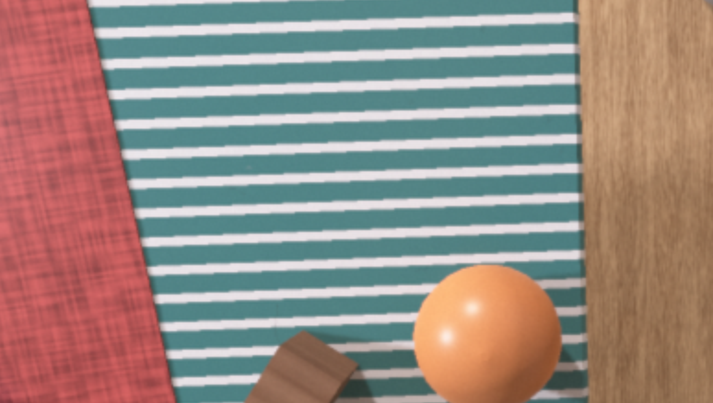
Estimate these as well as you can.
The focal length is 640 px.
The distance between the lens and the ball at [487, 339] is 15.9 cm.
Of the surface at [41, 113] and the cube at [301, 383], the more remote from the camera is the surface at [41, 113].
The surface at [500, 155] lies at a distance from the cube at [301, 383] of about 9.2 cm.
